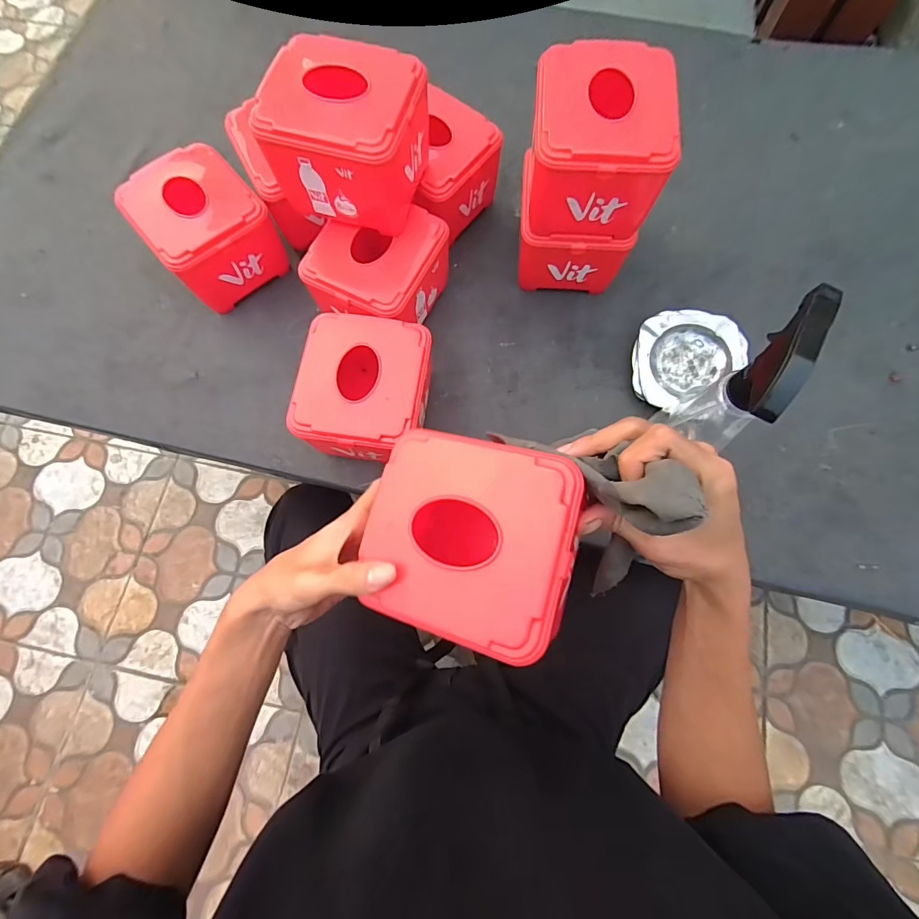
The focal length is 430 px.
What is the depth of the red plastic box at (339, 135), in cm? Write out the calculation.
Endpoints: (341, 38), (341, 221)
True size ≈ 16.8 cm
Size in the image = 221 - 38 = 183 px
Depth = focal length * true size / size in the image = 430 * 16.8 / 183 = 39.5 cm
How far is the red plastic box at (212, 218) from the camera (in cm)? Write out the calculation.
Endpoints: (152, 160), (258, 288)
True size ≈ 18.4 cm
Size in the image = sqrt((258 - 152)^2 + (288 - 160)^2) = 166 px
Depth = focal length * true size / size in the image = 430 * 18.4 / 166 = 47.7 cm
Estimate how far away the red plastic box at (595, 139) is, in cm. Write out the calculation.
Endpoints: (606, 39), (607, 237)
True size ≈ 18.2 cm
Size in the image = sqrt((607 - 606)^2 + (237 - 39)^2) = 198 px
Depth = focal length * true size / size in the image = 430 * 18.2 / 198 = 39.5 cm
